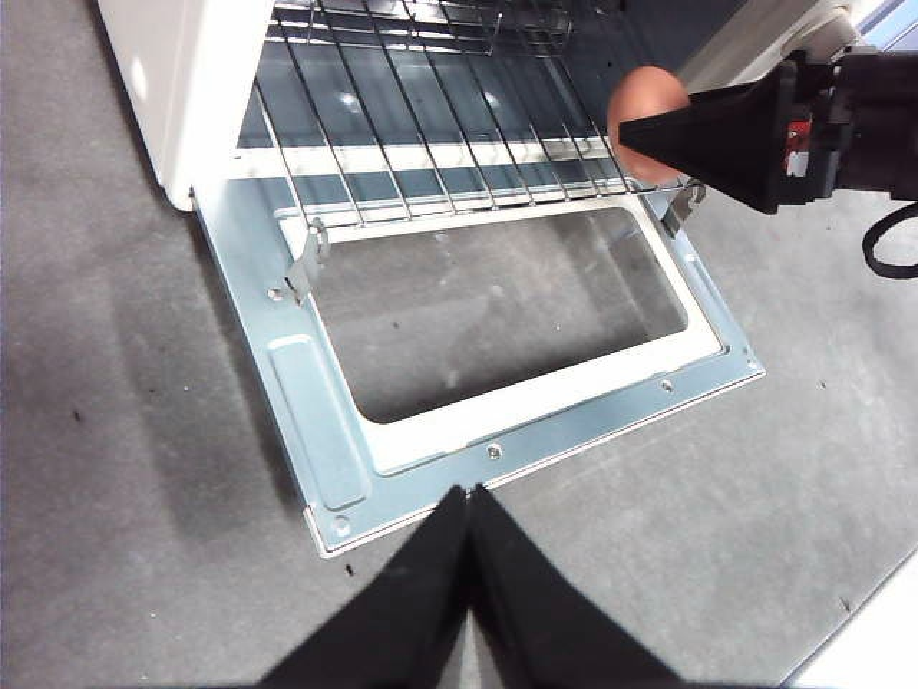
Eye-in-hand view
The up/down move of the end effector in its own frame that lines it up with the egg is 0.075 m up.
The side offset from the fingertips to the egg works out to 0.093 m right.
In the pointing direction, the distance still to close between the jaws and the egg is 0.262 m.
